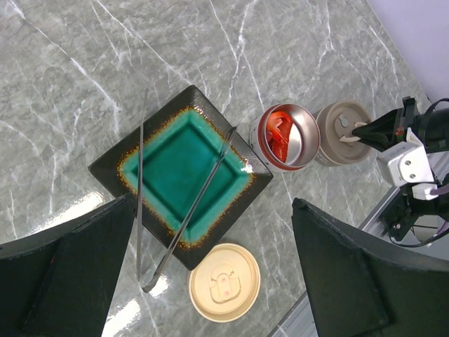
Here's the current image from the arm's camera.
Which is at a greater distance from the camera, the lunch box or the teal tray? the lunch box
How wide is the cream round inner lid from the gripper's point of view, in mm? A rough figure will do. 119 mm
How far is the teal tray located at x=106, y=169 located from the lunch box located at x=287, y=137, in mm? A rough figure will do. 298 mm
